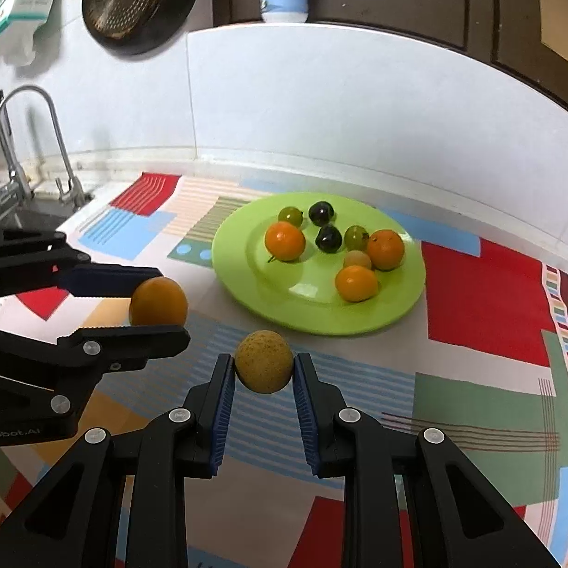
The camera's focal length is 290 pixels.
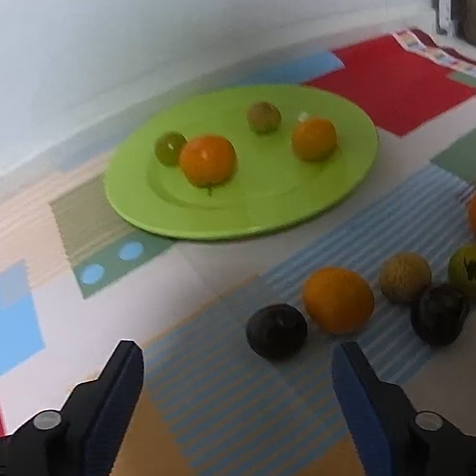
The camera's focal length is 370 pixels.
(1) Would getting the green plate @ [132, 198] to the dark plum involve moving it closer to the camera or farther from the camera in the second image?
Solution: closer
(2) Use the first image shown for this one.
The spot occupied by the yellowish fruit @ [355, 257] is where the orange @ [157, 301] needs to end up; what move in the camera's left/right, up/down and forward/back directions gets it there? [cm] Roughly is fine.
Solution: 13 centimeters right, 3 centimeters up, 13 centimeters forward
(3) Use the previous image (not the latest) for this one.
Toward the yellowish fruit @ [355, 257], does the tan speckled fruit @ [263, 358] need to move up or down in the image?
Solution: up
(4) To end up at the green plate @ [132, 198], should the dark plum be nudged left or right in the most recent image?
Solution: left
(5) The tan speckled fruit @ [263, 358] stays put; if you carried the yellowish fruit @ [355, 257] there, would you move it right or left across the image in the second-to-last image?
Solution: left
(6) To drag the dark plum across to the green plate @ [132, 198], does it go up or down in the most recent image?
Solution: up
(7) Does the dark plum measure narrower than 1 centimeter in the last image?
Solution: no
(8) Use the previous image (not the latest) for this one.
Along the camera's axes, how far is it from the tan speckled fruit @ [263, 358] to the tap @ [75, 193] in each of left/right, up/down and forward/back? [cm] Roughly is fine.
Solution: 34 centimeters left, 19 centimeters up, 30 centimeters forward
